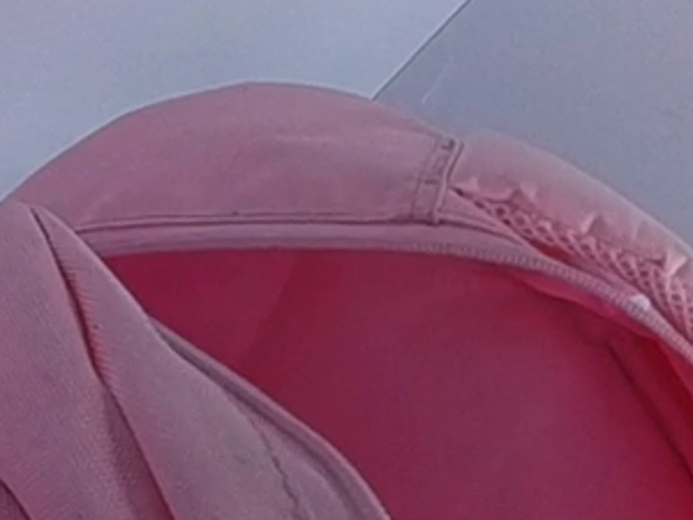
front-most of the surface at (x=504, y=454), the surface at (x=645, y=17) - The surface at (x=504, y=454)
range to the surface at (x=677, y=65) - 74.7 centimeters
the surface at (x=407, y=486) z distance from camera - 22.7 centimeters
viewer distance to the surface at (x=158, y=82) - 65.3 centimeters
